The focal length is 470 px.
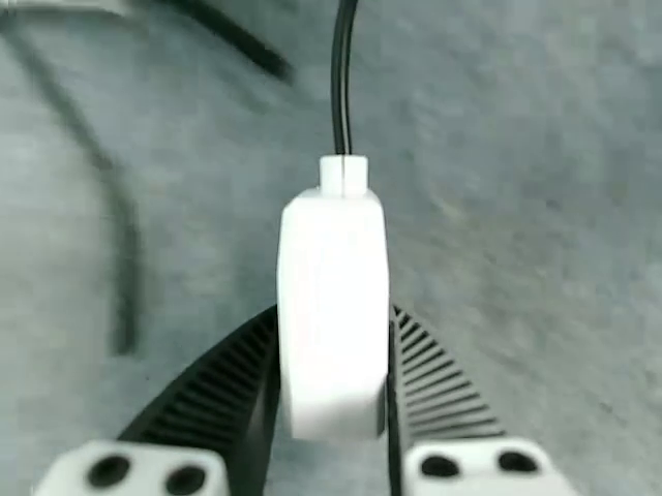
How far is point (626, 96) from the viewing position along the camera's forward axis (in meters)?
0.120

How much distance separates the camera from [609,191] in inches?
4.98

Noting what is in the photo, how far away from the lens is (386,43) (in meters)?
0.125

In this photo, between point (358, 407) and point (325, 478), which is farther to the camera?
point (325, 478)

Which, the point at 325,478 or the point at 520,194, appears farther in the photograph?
the point at 325,478

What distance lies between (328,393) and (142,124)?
103 mm

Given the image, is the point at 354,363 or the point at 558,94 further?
the point at 558,94

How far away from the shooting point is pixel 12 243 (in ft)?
0.565

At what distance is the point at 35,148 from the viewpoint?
0.520ft

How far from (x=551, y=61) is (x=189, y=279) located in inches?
5.00

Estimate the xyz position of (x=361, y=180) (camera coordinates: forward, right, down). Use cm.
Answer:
(10.7, 0.7, -1.6)

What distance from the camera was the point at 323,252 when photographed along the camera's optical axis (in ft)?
0.332

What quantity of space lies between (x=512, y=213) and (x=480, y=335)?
0.039m

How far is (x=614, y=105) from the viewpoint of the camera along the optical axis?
0.121m

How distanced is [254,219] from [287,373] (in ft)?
0.198

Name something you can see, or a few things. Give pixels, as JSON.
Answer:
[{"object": "black cable", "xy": [341, 83]}]

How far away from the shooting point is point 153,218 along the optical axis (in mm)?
157

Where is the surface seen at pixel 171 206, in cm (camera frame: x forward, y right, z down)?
(15.4, -5.3, -1.4)
